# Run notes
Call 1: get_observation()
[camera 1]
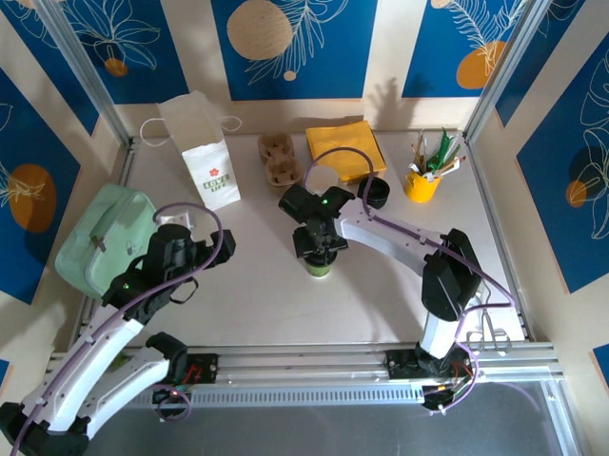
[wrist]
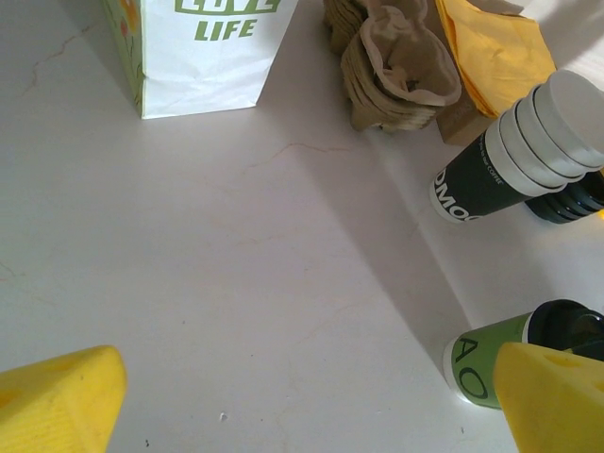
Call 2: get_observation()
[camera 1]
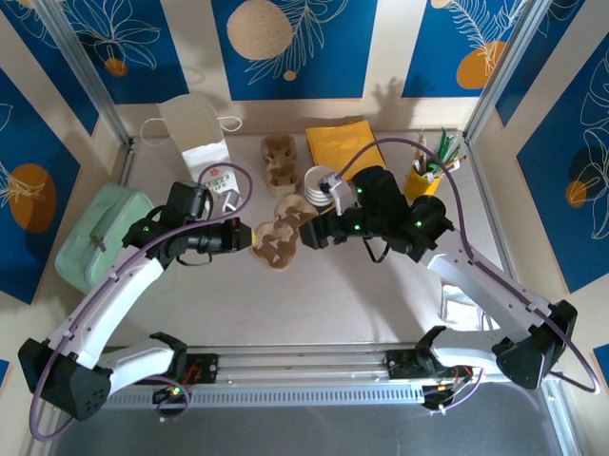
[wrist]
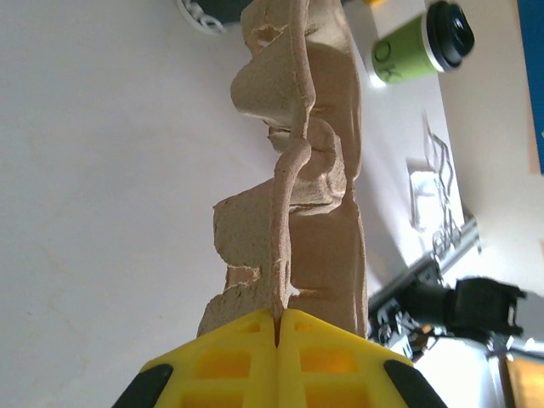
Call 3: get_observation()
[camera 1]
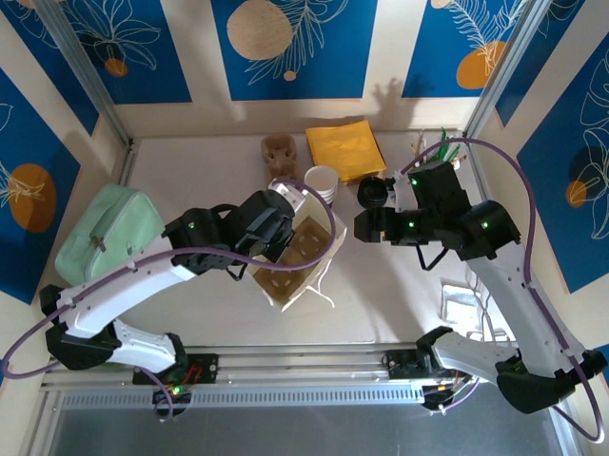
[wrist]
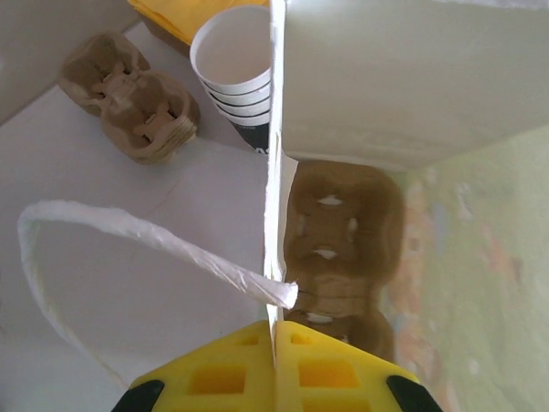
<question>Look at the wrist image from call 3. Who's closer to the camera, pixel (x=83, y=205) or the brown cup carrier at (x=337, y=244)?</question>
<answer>The brown cup carrier at (x=337, y=244) is nearer the lens.</answer>
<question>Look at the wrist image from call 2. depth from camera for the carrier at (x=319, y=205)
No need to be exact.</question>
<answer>The camera is 15 cm from the carrier at (x=319, y=205).</answer>
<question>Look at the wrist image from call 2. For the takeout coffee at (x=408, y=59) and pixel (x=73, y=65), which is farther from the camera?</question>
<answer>Farther: the takeout coffee at (x=408, y=59)</answer>
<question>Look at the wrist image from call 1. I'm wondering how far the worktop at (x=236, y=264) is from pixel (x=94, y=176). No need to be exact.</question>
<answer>They're about 13 cm apart.</answer>
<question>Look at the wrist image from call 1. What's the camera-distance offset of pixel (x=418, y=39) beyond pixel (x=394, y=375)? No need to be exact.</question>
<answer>Pixel (x=418, y=39) sits 7 cm further back.</answer>
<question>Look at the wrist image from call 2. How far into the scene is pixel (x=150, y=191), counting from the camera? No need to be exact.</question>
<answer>I'd say 29 cm.</answer>
